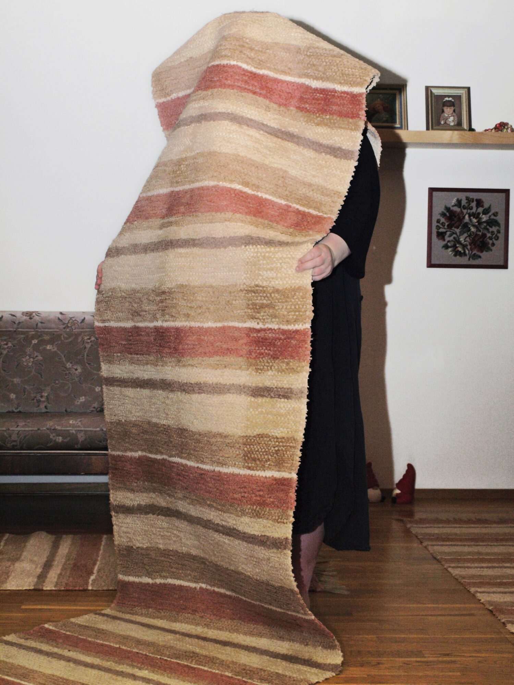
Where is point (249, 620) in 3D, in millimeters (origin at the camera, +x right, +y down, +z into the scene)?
(-17, 667, 1654)

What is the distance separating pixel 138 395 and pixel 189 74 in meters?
0.90

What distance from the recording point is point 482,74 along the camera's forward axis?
3383 mm

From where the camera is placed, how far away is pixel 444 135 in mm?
3221

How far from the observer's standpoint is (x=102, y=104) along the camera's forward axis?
3227mm

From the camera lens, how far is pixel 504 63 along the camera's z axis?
3391 mm

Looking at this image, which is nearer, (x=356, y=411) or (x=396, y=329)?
(x=356, y=411)

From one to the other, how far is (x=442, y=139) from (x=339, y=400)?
2008 mm

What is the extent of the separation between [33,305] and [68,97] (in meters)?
0.98

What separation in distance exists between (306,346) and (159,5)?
7.76 feet

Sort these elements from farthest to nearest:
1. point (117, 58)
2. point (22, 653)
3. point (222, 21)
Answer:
point (117, 58) → point (222, 21) → point (22, 653)

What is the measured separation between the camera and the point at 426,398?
136 inches

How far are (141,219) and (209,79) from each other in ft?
1.33

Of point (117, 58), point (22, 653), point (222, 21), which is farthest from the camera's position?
point (117, 58)

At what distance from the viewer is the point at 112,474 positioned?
6.23 feet

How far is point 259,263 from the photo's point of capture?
5.19ft

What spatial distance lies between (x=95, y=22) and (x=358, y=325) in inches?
89.2

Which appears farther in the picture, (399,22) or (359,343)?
(399,22)

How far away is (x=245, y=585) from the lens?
64.1 inches

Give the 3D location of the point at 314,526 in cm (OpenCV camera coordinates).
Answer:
(14, 44, 166)

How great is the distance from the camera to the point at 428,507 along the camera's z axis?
3238mm

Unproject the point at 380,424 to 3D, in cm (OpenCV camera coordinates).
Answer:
(62, 41, 344)

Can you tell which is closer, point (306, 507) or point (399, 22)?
point (306, 507)
